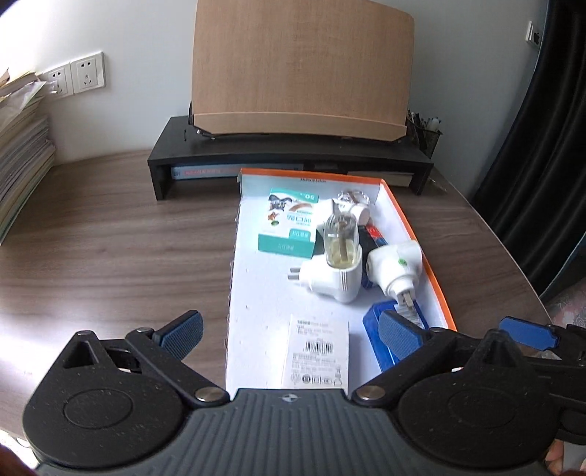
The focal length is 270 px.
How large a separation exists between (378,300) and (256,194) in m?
0.24

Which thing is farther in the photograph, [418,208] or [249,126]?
[418,208]

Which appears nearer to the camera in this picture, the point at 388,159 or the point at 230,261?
the point at 230,261

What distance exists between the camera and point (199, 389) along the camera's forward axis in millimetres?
62

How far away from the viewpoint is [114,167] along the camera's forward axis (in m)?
0.47

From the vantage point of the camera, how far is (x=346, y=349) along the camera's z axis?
9.38 inches

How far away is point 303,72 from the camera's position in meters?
0.38

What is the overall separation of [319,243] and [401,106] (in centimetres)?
33.5

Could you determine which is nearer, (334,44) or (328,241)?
(328,241)

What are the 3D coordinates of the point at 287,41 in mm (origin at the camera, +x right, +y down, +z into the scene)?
(-6, -341, 349)

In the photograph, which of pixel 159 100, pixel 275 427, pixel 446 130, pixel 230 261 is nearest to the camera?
pixel 275 427

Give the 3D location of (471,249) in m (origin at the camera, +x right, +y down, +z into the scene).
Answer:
(0.320, 0.000, 0.408)

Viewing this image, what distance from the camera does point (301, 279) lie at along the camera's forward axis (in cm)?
30.0

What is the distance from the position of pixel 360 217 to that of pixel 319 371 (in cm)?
21.5

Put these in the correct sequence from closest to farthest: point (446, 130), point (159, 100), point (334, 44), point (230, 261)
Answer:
point (230, 261)
point (334, 44)
point (159, 100)
point (446, 130)

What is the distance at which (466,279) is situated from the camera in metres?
0.36

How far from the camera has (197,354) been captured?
0.25 meters

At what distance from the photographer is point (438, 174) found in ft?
1.94

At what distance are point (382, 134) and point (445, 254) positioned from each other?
0.24m

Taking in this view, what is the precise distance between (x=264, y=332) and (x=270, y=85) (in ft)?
1.23

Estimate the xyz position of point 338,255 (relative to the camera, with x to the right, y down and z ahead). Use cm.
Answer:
(4.8, 0.5, 27.4)

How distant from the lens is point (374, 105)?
0.43m

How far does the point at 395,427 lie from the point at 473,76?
33.15 inches
